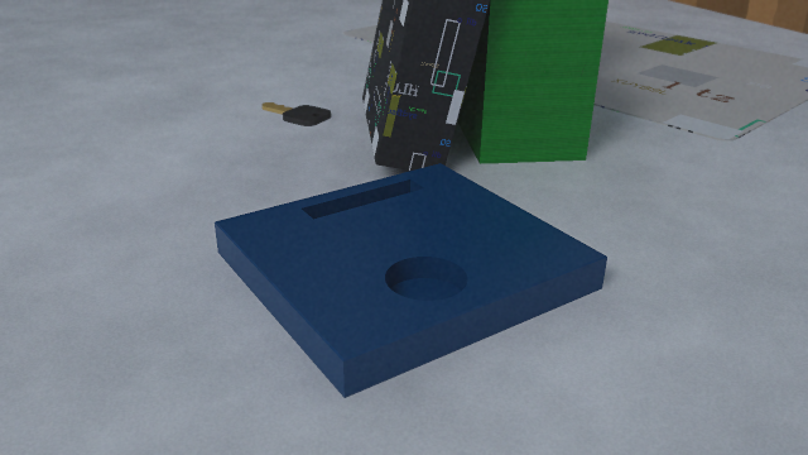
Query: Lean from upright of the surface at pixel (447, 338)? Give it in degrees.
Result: 0
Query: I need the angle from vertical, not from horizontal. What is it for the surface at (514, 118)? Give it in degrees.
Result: 0
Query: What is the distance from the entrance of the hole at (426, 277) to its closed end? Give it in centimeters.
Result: 0.8
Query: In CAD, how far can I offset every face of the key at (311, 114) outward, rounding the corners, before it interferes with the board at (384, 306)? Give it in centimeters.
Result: 10.2
